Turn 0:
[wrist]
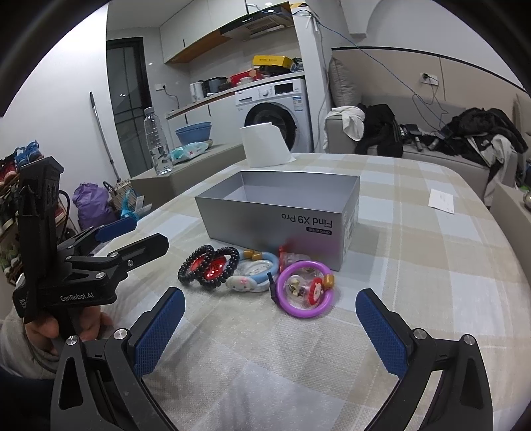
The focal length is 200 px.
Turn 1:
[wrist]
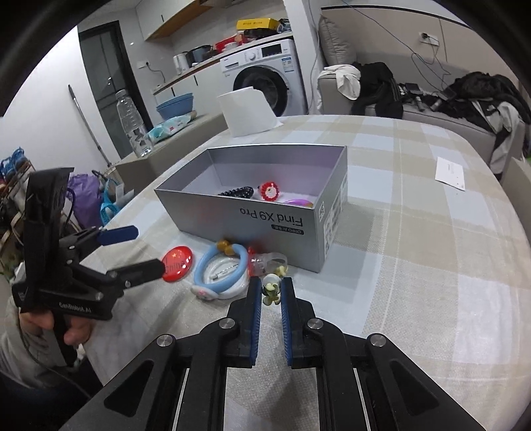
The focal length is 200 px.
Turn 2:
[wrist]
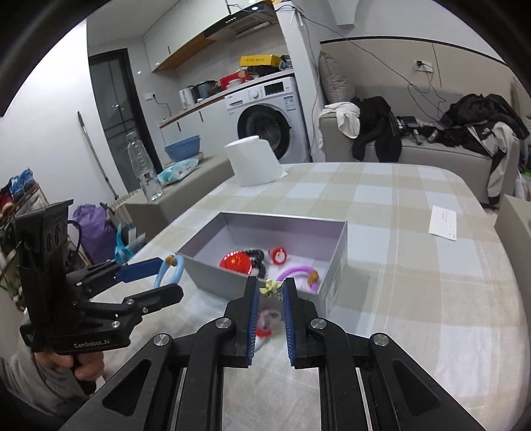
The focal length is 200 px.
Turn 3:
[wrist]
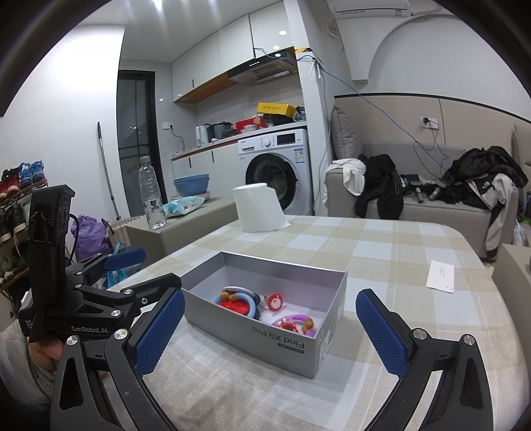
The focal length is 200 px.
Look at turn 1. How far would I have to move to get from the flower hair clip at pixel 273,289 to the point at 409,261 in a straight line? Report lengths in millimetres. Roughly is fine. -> 115
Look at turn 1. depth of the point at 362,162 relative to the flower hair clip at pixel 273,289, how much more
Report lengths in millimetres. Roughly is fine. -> 139
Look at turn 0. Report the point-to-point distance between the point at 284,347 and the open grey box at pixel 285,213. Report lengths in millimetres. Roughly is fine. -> 114
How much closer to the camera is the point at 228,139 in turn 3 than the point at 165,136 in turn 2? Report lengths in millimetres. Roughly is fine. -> 331
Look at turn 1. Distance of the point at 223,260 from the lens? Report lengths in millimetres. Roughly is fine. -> 183
